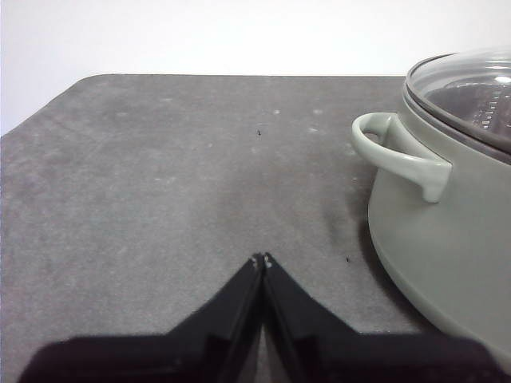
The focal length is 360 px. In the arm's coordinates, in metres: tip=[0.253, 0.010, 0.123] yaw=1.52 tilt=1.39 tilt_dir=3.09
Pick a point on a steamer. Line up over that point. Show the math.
Steamer: pixel (447, 239)
Where the gripper would land: below the image
Gap right in the image ≈ 0.104 m
Gap up in the image ≈ 0.061 m
Image right, in the arm's axes = (cos(yaw), sin(yaw)) = (cos(1.52), sin(1.52)) = (0.051, 0.999)
Image up, in the arm's axes = (-sin(yaw), cos(yaw)) = (-0.999, 0.051)
Move = gap right × image right + gap up × image up = 0.104 × (0.051, 0.999) + 0.061 × (-0.999, 0.051) = (-0.056, 0.107) m
Goal = tip + move = (0.253, 0.010) + (-0.056, 0.107) = (0.197, 0.117) m
Distance to move = √((-0.056)² + 0.107²) = 0.121 m
Lined up already (within 0.02 m)? 0.121 ≥ 0.02, so no
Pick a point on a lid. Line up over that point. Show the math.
Lid: pixel (468, 88)
Where the gripper would land: below the image
Gap right in the image ≈ 0.169 m
Gap up in the image ≈ 0.201 m
Image right, in the arm's axes = (cos(yaw), sin(yaw)) = (cos(1.52), sin(1.52)) = (0.051, 0.999)
Image up, in the arm's axes = (-sin(yaw), cos(yaw)) = (-0.999, 0.051)
Move = gap right × image right + gap up × image up = 0.169 × (0.051, 0.999) + 0.201 × (-0.999, 0.051) = (-0.192, 0.179) m
Goal = tip + move = (0.253, 0.010) + (-0.192, 0.179) = (0.061, 0.189) m
Distance to move = √((-0.192)² + 0.179²) = 0.262 m
Lined up already (within 0.02 m)? 0.262 ≥ 0.02, so no
